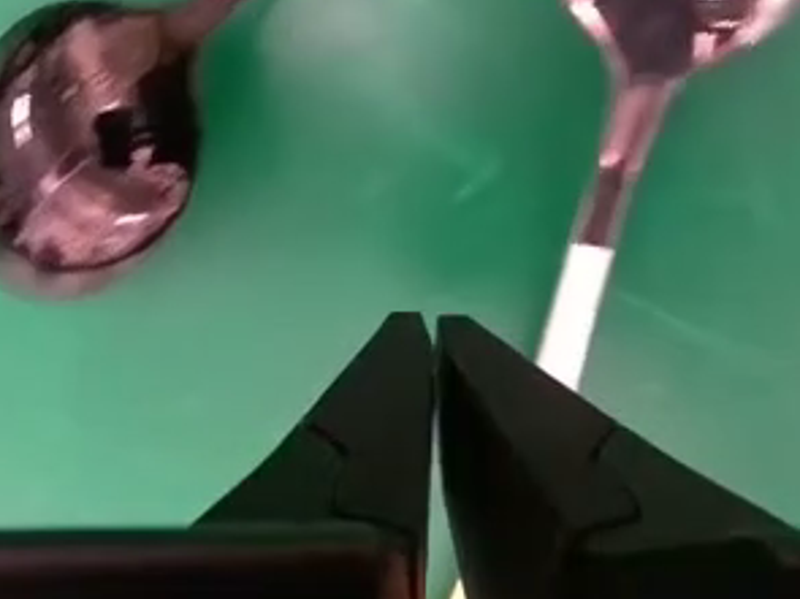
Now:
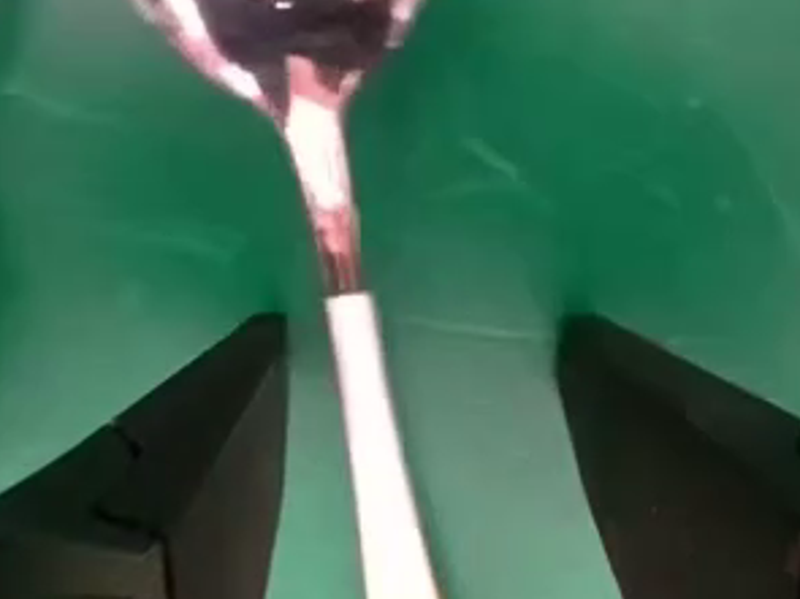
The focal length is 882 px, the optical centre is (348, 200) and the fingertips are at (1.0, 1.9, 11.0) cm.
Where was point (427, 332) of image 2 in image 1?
[630, 309]
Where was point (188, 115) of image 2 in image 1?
[524, 42]
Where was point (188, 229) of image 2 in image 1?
[461, 136]
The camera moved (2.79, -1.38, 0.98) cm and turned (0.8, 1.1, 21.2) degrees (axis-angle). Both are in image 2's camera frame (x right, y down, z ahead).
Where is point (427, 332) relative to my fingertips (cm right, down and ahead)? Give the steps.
Same point in image 1: (630, 309)
Lens distortion: small
With the camera's turn undone = (630, 309) rotated by (-0.8, -1.1, -21.2) degrees = (634, 215)
Disparity in x = 634 - 427 = 207 px
Pixels from centre = 634 - 348 = 286 px
Depth = (focal length * move right - pixels from centre * move ahead) / disparity = (882 * 2.79 - 286 * 0.98) / 207 = (2460.78 - 280.28) / 207 = 2180.5 / 207 = 10.5 cm
Right of the camera = (x - centre x) * depth / focal length = (427 - 348) * 10.5 / 882 = 0.9 cm
Down from the camera = (y - centre y) * depth / focal length = (332 - 200) * 10.5 / 882 = 1.6 cm
From the fingertips = (right, down, depth) - fingertips = (0.9, 1.6, 10.5) - (1.0, 1.9, 11.0) = (-0.1, -0.3, -0.5) cm
If I closed now, would that point be between the fingertips? yes
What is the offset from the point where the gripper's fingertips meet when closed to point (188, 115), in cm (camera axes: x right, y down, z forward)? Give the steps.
Same point in image 1: (524, 42)
Lens distortion: small
With the camera's turn undone = (524, 42) rotated by (-0.8, -1.1, -21.2) degrees = (440, 5)
Disparity in x = 440 - 188 = 252 px
Pixels from centre = 440 - 348 = 92 px
Depth = (focal length * move right - pixels from centre * move ahead) / disparity = (882 * 2.79 - 92 * 0.98) / 252 = (2460.78 - 90.16) / 252 = 2370.62 / 252 = 9.4 cm
Right of the camera = (x - centre x) * depth / focal length = (188 - 348) * 9.4 / 882 = -1.7 cm
Down from the camera = (y - centre y) * depth / focal length = (115 - 200) * 9.4 / 882 = -0.9 cm
From the fingertips = (right, down, depth) - fingertips = (-1.7, -0.9, 9.4) - (1.0, 1.9, 11.0) = (-2.7, -2.8, -1.6) cm
If I closed now, would that point be between the fingertips? no
